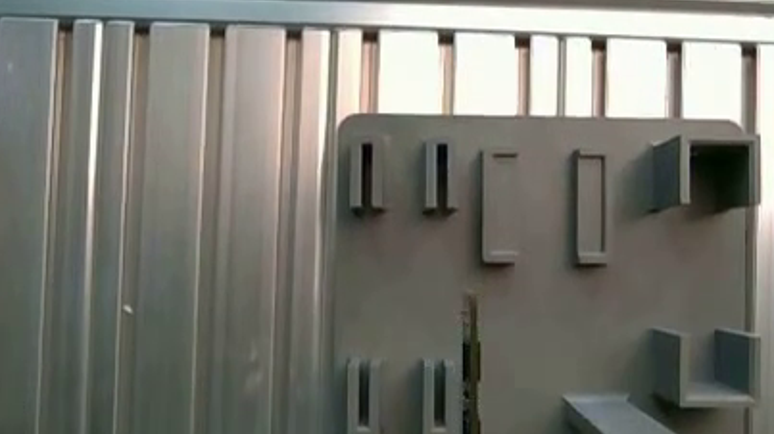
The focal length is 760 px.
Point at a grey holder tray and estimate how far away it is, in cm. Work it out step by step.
Pixel: (596, 233)
Opposite edges: (335, 335), (751, 335)
Span in pixels = 751 - 335 = 416 px
Actual span ≈ 20.0 cm
Depth = focal length * actual span / span in pixels = 760 * 20.0 / 416 = 36.5 cm
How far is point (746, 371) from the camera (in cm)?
35.1
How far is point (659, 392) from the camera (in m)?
0.38
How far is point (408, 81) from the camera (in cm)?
39.3
